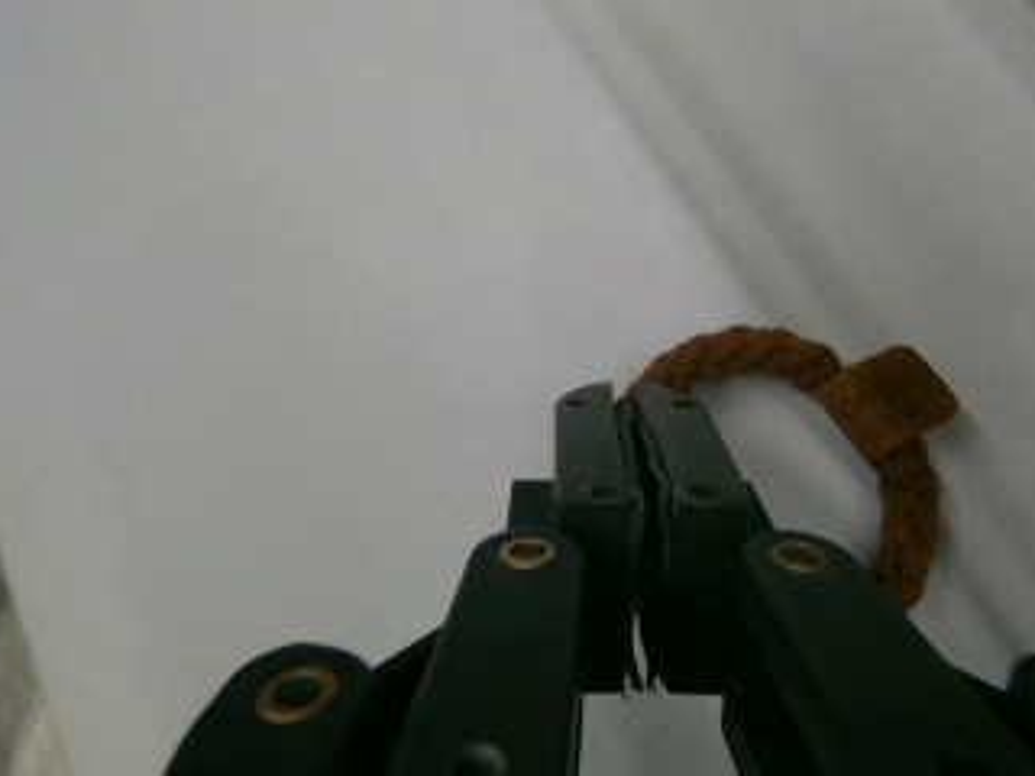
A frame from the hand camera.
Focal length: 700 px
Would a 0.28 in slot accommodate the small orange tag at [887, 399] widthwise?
no

